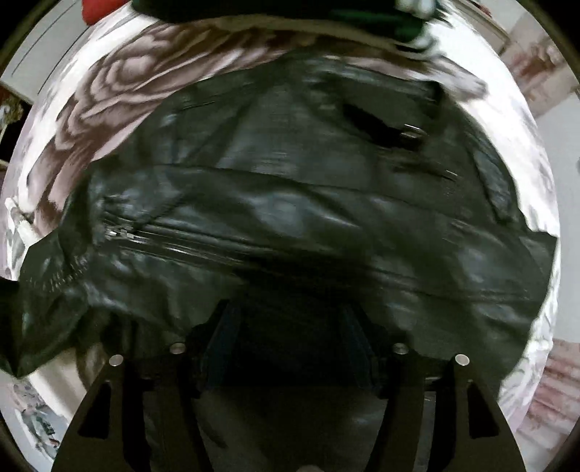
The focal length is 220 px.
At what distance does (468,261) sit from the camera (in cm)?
12.7

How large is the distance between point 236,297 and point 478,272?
17.9 cm

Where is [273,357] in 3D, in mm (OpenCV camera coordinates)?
(-8, 66, 124)

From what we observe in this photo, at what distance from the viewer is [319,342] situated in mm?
124

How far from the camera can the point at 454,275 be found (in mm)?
126

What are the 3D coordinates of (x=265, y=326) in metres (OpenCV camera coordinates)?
(-0.013, 0.047, 0.128)

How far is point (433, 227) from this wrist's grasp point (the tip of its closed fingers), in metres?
0.112

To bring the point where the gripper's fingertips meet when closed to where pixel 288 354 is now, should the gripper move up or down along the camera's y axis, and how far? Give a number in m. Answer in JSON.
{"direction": "down", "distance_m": 0.027}

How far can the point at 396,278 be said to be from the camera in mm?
127

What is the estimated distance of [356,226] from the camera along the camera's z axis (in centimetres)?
13.0

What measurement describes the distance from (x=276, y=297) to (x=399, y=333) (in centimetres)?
8.3

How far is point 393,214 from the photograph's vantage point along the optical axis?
0.432ft

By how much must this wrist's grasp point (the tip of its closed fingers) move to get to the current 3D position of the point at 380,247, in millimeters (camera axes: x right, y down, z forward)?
(56, -37, 0)

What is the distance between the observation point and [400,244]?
129 millimetres

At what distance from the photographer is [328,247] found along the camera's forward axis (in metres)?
0.130

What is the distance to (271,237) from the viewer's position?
5.16 inches

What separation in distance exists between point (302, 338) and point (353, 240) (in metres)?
0.066

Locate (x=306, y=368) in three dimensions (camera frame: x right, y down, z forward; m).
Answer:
(0.012, 0.072, 0.120)

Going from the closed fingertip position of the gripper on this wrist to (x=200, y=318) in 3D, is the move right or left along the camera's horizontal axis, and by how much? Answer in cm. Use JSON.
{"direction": "left", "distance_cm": 5.6}

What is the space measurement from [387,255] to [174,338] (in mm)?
149

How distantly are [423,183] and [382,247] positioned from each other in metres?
0.060

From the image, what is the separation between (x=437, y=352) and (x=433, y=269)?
0.196 ft
